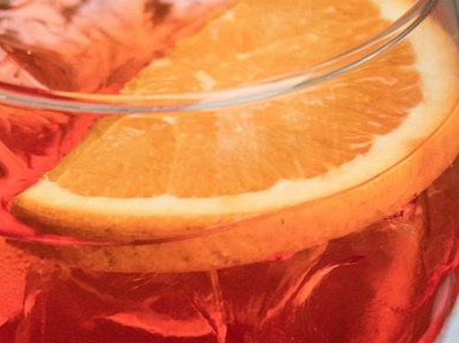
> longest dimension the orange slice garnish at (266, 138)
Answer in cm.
6.7cm, roughly.
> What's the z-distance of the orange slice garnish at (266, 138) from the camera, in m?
It's about 0.419m away.
